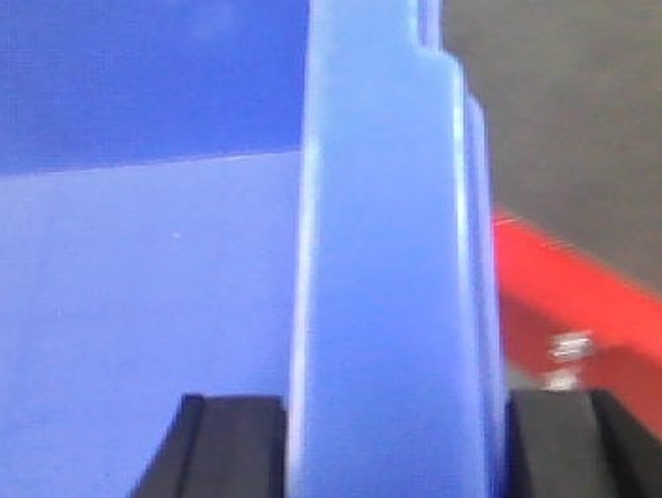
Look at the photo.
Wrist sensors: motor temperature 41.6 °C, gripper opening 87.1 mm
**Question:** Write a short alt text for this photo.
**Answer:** A close-up of a smooth blue plastic object between two dark gripper fingers, with something red blurred in the background.

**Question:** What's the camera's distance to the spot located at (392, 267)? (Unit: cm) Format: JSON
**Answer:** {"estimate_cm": 11.1}

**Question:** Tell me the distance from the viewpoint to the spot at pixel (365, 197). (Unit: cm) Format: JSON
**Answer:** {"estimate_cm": 11.5}

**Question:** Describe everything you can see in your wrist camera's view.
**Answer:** A smooth blue object, perhaps a plastic container, fills the left and middle of the view, with its edge between two dark gripper fingers at the bottom. On the right is a blurry red object with some pale, shiny spots, against a grey-brown surface.

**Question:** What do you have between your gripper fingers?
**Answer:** The edge of a blue plastic object

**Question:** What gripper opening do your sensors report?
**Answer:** 87.1 mm

